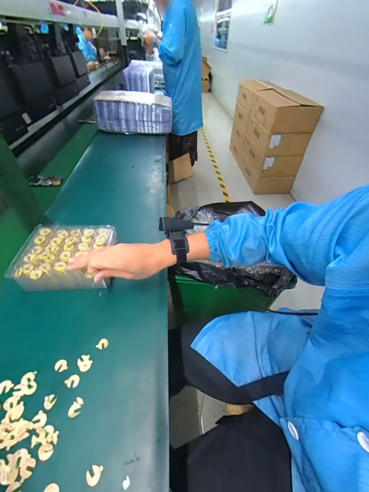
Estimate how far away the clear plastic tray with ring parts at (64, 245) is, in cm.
46.4
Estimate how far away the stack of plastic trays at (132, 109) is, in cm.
108.9
